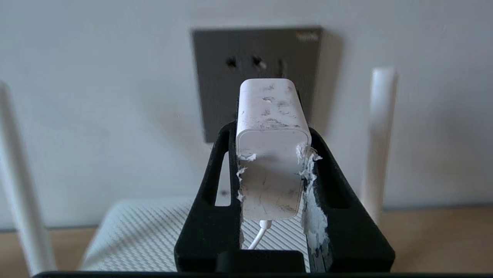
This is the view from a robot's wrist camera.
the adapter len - 2.7 inches
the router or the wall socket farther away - The router
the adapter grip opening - 1.1 inches
